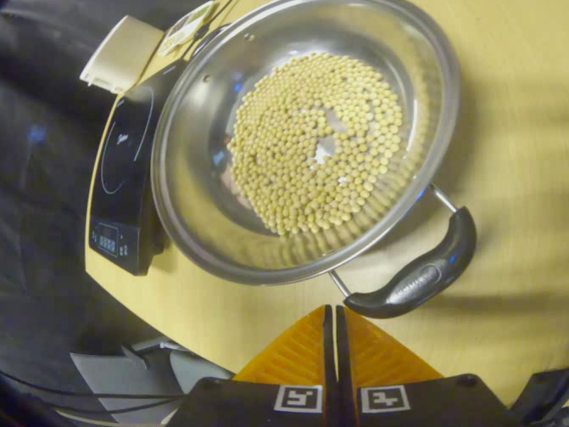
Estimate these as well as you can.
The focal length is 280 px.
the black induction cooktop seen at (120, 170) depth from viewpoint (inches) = 14.5
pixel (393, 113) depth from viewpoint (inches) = 7.5
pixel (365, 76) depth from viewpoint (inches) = 8.1
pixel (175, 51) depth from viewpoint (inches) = 18.6
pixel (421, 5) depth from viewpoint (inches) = 7.2
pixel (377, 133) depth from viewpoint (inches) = 7.8
